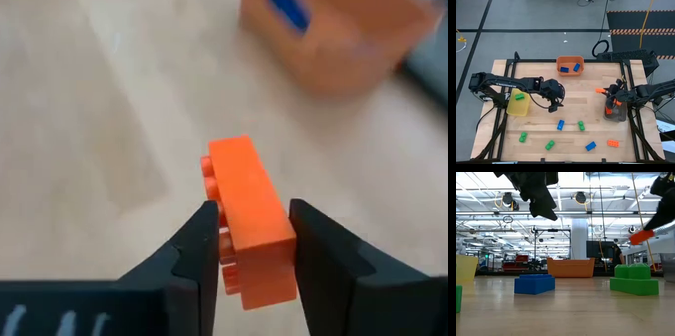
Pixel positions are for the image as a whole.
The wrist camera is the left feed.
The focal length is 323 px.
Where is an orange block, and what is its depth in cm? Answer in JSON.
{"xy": [241, 181], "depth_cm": 11.2}
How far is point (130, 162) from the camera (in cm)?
27.5
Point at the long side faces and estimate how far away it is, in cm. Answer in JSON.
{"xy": [272, 239], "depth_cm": 9.0}
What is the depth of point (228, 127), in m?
0.308
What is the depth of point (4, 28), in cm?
34.8
